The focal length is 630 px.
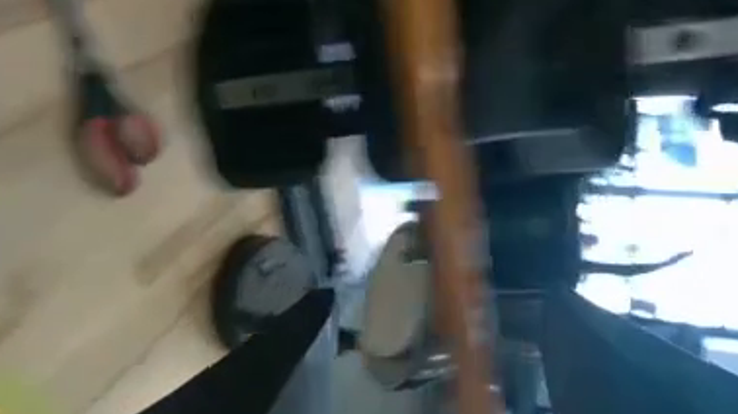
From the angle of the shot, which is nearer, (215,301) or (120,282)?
(120,282)

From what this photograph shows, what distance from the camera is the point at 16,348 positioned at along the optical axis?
0.43 metres

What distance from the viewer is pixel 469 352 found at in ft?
0.36

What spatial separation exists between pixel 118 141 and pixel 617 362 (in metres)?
0.47

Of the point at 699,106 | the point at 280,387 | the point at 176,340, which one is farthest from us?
the point at 176,340

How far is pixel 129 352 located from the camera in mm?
524

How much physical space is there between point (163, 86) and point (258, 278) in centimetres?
20.5

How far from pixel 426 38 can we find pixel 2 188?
1.310 feet

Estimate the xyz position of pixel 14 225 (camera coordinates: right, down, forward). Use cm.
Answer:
(-23.5, 1.2, 42.8)

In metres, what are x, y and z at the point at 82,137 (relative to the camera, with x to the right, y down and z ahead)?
(-0.206, -0.050, 0.466)

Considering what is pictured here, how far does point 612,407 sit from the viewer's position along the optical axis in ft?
0.26

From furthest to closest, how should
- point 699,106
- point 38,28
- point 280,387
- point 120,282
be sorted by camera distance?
point 120,282 > point 38,28 > point 699,106 > point 280,387

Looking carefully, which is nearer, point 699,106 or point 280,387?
point 280,387

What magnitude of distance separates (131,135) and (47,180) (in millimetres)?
75

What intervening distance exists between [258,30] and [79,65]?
0.32 meters

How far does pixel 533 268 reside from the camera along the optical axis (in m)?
0.20

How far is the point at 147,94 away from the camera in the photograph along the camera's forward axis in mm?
524

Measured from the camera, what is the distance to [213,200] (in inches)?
23.88

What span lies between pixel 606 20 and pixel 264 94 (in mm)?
100

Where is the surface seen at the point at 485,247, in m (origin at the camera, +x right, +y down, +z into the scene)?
(0.038, 0.013, 0.207)

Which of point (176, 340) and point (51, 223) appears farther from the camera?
point (176, 340)

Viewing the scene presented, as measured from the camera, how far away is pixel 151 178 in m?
0.53

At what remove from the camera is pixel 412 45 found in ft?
0.34
